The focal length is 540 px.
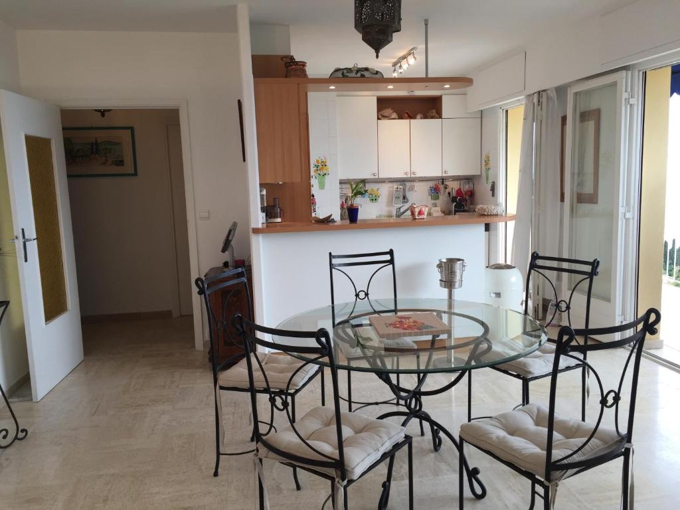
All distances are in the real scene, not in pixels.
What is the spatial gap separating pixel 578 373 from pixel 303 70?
2.92 meters

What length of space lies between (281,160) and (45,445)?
7.59 feet

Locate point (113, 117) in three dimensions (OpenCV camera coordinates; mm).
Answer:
(-2198, -1340, 5238)

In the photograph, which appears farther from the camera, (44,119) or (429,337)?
(44,119)

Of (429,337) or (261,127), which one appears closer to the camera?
(429,337)

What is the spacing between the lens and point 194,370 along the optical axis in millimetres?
3973

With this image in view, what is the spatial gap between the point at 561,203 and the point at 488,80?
1.73m

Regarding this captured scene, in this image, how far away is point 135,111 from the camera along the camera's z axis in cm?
527

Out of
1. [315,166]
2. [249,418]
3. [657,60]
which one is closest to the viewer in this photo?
[249,418]

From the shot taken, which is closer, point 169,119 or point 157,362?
point 157,362

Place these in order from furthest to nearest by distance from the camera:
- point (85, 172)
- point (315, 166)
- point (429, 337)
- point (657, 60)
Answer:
point (315, 166) > point (85, 172) > point (657, 60) > point (429, 337)

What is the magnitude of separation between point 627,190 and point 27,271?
14.0ft

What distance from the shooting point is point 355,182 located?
255 inches

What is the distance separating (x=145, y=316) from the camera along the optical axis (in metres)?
5.52

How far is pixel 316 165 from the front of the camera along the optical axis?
6.17 m

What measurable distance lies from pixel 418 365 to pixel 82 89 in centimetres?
349

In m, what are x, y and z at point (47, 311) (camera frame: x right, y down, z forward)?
(-2.04, 0.40, 3.76)

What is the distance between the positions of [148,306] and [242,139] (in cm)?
233

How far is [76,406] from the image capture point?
341 cm

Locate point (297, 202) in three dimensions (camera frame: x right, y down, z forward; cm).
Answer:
(-35, -43, 443)

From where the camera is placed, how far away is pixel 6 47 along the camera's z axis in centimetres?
381

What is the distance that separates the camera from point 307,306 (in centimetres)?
398

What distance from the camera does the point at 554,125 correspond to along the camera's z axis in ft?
15.5
